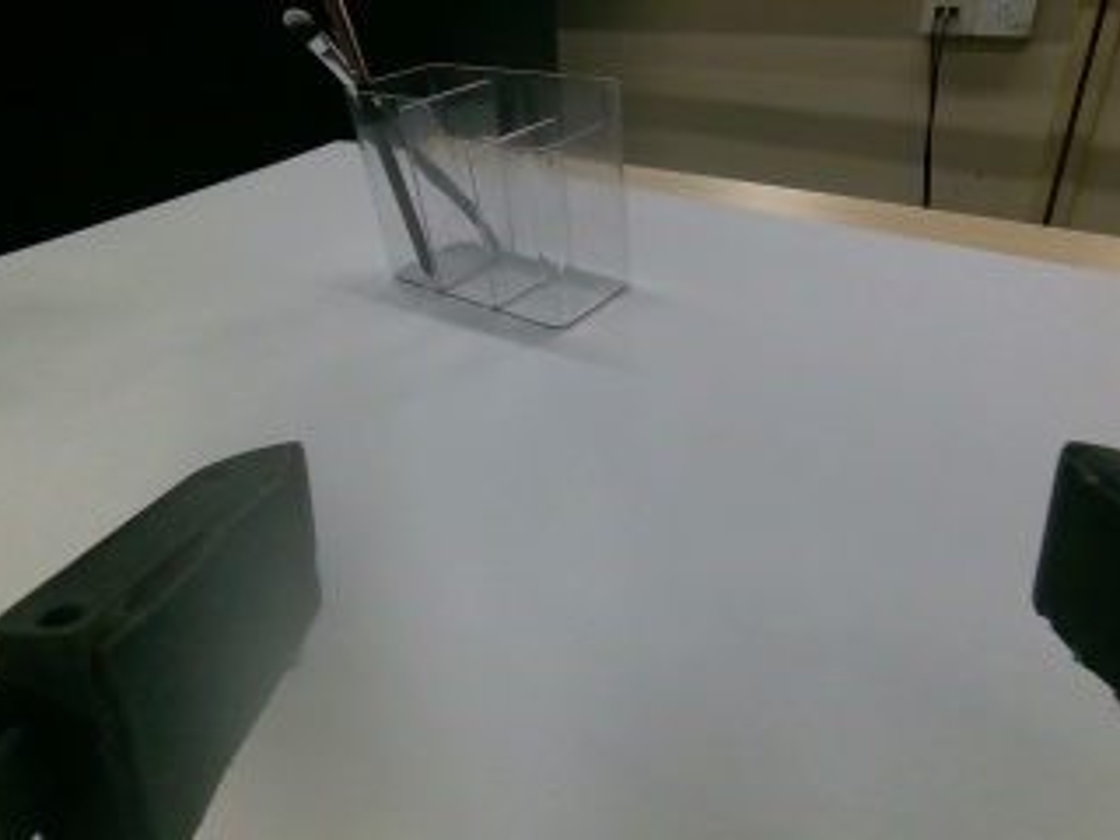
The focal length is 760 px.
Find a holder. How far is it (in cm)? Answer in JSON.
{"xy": [498, 194], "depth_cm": 33.2}
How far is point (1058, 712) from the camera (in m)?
0.182
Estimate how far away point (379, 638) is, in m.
0.217
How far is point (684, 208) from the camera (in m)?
0.476
